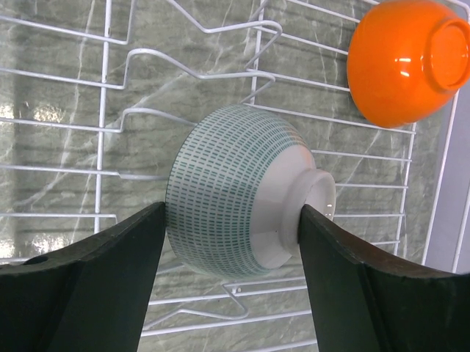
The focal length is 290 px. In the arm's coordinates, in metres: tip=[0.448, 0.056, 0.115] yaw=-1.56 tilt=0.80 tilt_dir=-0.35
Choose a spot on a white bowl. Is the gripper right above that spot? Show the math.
White bowl: pixel (245, 175)
Where the gripper would land: (230, 210)
Offset right in the picture ≈ 0.003 m
Offset up in the picture ≈ 0.020 m
Picture right, in the arm's axes = (cos(yaw), sin(yaw)) = (cos(-1.56), sin(-1.56)) = (0.011, -1.000)
Picture up, in the arm's axes = (-sin(yaw), cos(yaw)) = (1.000, 0.011)
Move = offset right × picture right + offset up × picture up = 0.003 × (0.011, -1.000) + 0.020 × (1.000, 0.011) = (0.020, -0.003) m
Target = tip + move = (0.448, 0.056) + (0.020, -0.003) = (0.468, 0.053) m
Length of the move = √(0.020² + (-0.003)²) = 0.02022 m
Lined up (within 0.02 m)? 0.02022 ≥ 0.02, so no
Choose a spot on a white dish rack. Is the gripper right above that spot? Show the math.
White dish rack: pixel (258, 23)
Where the gripper would land: (230, 210)
Offset right in the picture ≈ 0.056 m
Offset up in the picture ≈ 0.131 m
Picture right, in the arm's axes = (cos(yaw), sin(yaw)) = (cos(-1.56), sin(-1.56)) = (0.011, -1.000)
Picture up, in the arm's axes = (-sin(yaw), cos(yaw)) = (1.000, 0.011)
Move = offset right × picture right + offset up × picture up = 0.056 × (0.011, -1.000) + 0.131 × (1.000, 0.011) = (0.132, -0.055) m
Target = tip + move = (0.448, 0.056) + (0.132, -0.055) = (0.580, 0.001) m
Length of the move = √(0.132² + (-0.055)²) = 0.143 m
Lined up (within 0.02 m)? 0.143 ≥ 0.02, so no
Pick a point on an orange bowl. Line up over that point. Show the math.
Orange bowl: pixel (408, 62)
Where the gripper would land: (230, 210)
Offset right in the picture ≈ 0.161 m
Offset up in the picture ≈ 0.095 m
Picture right, in the arm's axes = (cos(yaw), sin(yaw)) = (cos(-1.56), sin(-1.56)) = (0.011, -1.000)
Picture up, in the arm's axes = (-sin(yaw), cos(yaw)) = (1.000, 0.011)
Move = offset right × picture right + offset up × picture up = 0.161 × (0.011, -1.000) + 0.095 × (1.000, 0.011) = (0.097, -0.160) m
Target = tip + move = (0.448, 0.056) + (0.097, -0.160) = (0.545, -0.104) m
Length of the move = √(0.097² + (-0.160)²) = 0.187 m
Already lined up (within 0.02 m)? 0.187 ≥ 0.02, so no
